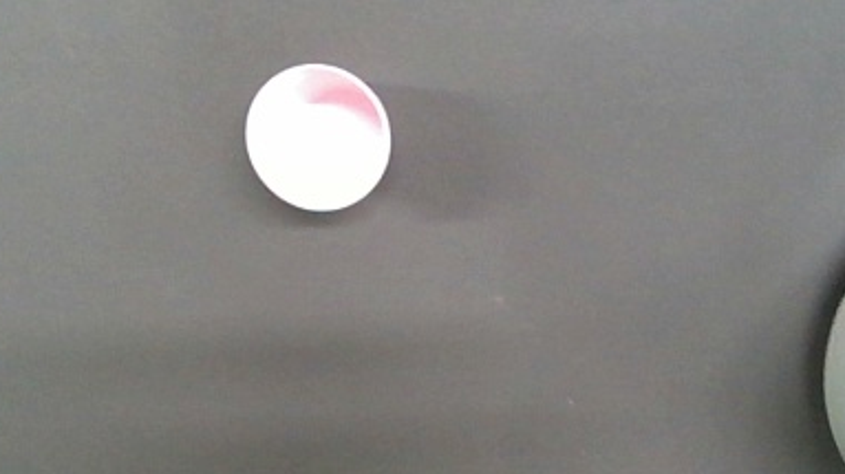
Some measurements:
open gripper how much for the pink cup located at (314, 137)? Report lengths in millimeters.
85 millimeters
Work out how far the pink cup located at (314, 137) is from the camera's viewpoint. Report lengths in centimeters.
51.7 centimeters
